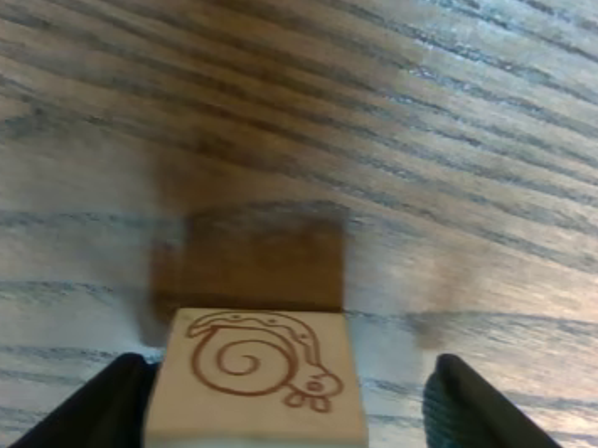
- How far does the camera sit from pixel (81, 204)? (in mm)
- ~91 mm
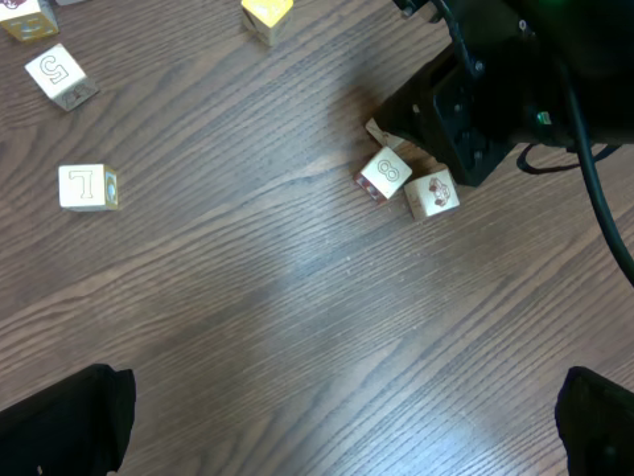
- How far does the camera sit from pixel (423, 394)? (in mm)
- ~354 mm
